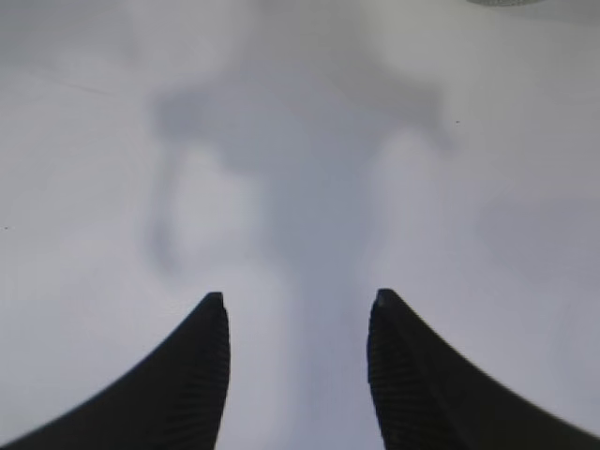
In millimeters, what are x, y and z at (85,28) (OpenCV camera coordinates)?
(-116, -96, 249)

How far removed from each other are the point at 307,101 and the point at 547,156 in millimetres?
156

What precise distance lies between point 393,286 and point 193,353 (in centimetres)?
21.6

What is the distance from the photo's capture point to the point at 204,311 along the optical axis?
105 mm

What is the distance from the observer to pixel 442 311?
0.961ft

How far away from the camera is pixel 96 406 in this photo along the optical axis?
7.1 centimetres

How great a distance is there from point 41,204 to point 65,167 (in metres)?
0.024

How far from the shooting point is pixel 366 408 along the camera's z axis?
29.3cm

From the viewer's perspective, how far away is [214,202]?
0.879 feet

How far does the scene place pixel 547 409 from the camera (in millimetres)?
310

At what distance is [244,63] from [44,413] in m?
0.233

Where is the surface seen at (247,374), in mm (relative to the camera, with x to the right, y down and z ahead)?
(-33, 102, 281)

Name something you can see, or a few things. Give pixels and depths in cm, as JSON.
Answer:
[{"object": "bare white table", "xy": [300, 140], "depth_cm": 27.1}]

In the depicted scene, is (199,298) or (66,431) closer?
(66,431)

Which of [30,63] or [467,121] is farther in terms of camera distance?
[467,121]

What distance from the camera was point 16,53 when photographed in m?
0.246

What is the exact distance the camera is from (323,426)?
29.1 centimetres
